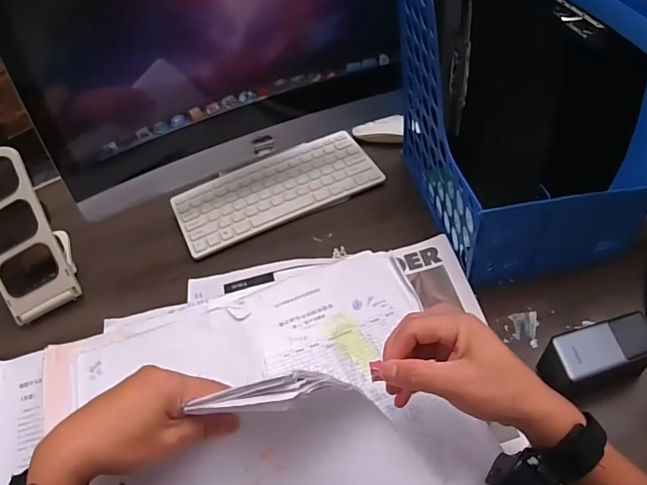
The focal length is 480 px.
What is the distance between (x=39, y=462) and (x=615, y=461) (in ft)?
1.328

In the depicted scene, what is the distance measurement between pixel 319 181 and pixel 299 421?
373 millimetres

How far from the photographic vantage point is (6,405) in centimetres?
44.4

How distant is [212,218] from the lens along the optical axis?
2.020ft

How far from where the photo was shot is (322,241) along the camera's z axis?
0.588 m

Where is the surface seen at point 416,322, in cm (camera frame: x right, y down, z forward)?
(6.7, 5.6, 33.3)

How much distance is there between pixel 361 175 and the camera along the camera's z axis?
0.648 metres

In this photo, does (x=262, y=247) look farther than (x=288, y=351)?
Yes

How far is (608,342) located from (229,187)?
51.0 cm

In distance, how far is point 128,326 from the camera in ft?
1.596

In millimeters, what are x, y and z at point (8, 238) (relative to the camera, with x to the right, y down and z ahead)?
(-406, -20, 519)

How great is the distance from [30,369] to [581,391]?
24.61 inches

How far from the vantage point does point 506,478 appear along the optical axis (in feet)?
0.992

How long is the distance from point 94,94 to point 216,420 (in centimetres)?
73.1

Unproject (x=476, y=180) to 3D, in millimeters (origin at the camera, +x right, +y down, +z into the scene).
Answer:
(208, -88, 620)

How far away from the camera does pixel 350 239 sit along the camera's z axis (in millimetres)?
589

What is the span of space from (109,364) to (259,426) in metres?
0.206

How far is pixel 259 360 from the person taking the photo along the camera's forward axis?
1.421ft

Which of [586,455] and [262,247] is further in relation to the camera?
[262,247]

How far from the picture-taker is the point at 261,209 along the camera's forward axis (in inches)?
24.33
